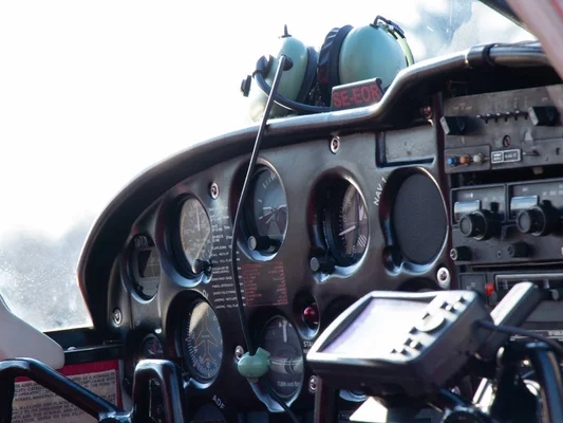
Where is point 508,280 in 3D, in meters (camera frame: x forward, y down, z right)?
(2.07, 0.15, 0.50)

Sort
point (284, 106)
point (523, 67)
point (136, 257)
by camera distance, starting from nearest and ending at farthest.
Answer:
point (523, 67), point (284, 106), point (136, 257)

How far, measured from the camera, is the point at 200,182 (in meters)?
3.06

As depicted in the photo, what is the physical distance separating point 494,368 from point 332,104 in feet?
4.69

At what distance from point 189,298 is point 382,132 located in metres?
1.04

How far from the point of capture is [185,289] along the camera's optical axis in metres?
3.09

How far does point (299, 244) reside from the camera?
8.81 ft

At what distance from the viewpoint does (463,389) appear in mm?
2230

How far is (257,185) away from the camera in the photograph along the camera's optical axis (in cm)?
291

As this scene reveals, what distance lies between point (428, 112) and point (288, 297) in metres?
0.75

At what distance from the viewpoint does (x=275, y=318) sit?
2855mm

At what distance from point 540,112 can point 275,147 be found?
99cm

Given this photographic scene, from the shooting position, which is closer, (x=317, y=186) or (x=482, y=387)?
(x=482, y=387)

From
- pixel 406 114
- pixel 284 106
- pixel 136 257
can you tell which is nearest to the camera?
pixel 406 114

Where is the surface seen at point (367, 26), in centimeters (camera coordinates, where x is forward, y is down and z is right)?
(277, -54, 25)

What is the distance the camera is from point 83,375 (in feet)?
10.6

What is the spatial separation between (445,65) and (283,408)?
3.74 feet

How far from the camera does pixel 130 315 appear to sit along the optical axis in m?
3.35

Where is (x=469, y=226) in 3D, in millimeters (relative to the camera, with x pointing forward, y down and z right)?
(2052, 33, 409)

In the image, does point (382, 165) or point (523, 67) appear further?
point (382, 165)

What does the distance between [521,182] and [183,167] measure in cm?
130

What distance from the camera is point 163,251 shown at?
323 centimetres
